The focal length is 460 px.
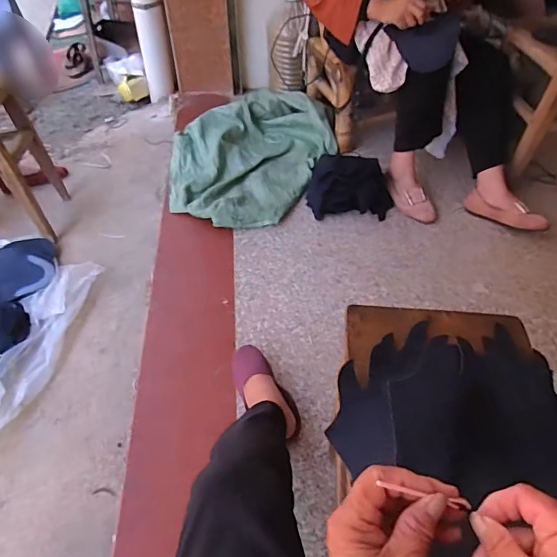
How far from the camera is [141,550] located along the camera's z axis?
780mm

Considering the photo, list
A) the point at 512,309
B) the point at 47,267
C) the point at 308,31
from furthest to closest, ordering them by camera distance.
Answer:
the point at 308,31 → the point at 47,267 → the point at 512,309

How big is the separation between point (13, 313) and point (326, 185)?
87.3cm

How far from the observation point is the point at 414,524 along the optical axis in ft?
0.978

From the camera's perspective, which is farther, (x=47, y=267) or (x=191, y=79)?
(x=191, y=79)

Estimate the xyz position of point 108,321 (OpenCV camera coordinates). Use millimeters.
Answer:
(-425, 107, 1142)

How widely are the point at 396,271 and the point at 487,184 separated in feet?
1.339

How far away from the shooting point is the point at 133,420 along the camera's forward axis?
930 millimetres

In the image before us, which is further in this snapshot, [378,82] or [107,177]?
[107,177]

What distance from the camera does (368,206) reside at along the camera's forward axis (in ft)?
4.349

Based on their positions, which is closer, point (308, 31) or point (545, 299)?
point (545, 299)

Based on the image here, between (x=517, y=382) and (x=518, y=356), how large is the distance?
38 mm

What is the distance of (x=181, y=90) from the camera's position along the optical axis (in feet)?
6.067

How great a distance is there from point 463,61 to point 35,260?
1.288m

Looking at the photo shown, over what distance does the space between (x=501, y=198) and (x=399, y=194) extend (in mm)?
278

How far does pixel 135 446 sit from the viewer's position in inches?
35.14

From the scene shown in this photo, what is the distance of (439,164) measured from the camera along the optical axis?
58.25 inches

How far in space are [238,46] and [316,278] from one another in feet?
3.472

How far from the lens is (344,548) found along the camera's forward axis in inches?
11.30

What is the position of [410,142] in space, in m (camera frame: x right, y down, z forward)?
(0.378, -0.388, 1.309)

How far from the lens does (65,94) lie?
6.619 ft

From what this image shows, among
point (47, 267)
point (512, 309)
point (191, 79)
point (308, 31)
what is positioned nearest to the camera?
point (512, 309)

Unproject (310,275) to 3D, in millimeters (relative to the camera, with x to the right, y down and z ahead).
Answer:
(84, -8, 1202)
